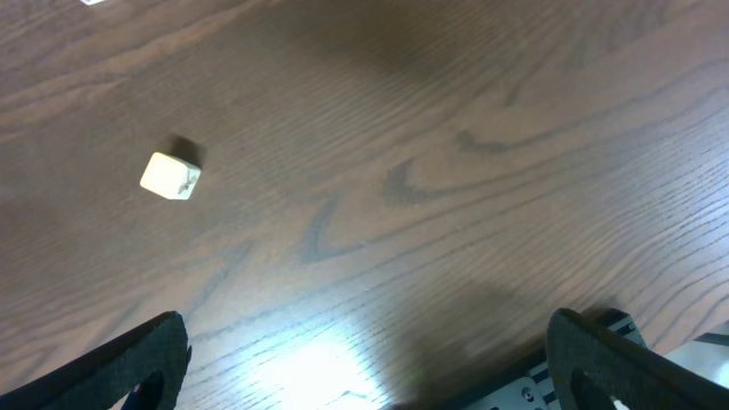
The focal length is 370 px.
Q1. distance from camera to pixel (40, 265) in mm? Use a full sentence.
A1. The distance from the camera to pixel (40, 265) is 324 millimeters.

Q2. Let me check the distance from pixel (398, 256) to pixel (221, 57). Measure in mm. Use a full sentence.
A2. Pixel (398, 256) and pixel (221, 57) are 237 millimeters apart.

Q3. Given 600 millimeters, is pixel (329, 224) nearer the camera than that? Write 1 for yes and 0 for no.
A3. 1

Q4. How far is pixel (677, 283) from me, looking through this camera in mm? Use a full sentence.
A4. Measured from the camera, pixel (677, 283) is 337 millimeters away.

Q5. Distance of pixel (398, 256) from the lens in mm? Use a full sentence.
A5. In this image, the depth of pixel (398, 256) is roughly 331 millimeters.

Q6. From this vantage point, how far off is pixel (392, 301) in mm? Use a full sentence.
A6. The camera sees pixel (392, 301) at a depth of 331 millimeters.

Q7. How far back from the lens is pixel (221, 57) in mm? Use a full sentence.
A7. Pixel (221, 57) sits 328 millimeters from the camera.

